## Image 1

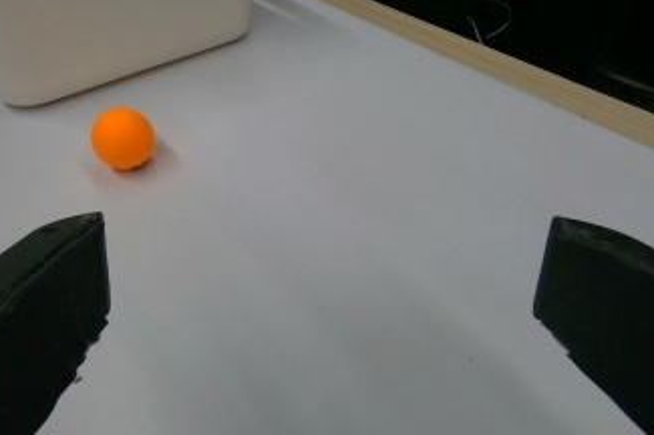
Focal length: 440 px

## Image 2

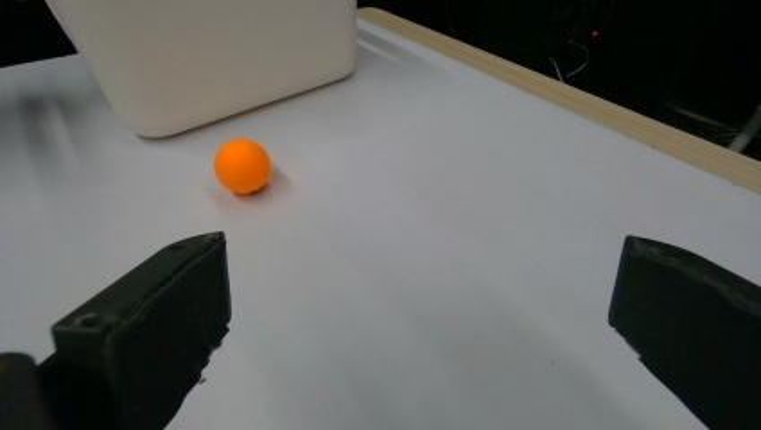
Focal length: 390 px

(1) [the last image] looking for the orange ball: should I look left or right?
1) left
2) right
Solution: 1
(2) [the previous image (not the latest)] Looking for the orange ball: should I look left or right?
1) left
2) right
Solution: 1
